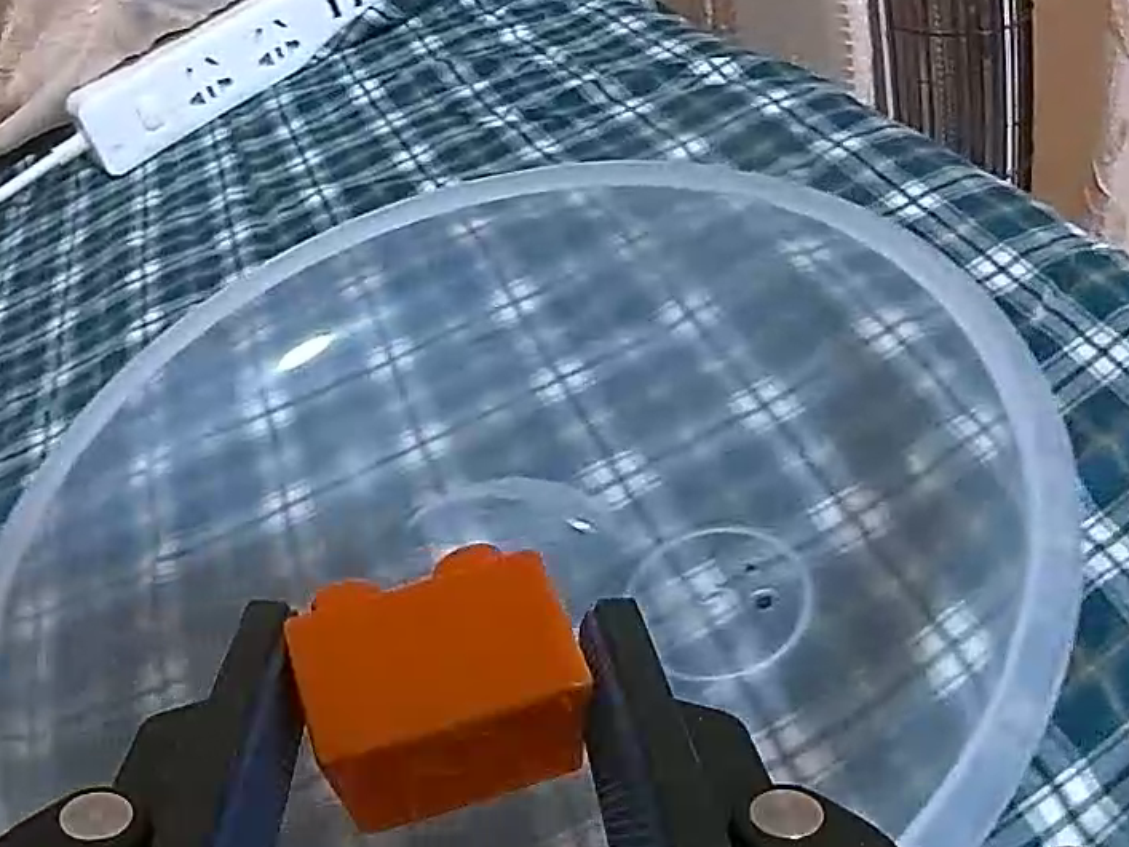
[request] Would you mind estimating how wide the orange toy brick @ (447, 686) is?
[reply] roughly 3.1 centimeters
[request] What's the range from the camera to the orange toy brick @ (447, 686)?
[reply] roughly 10.3 centimeters
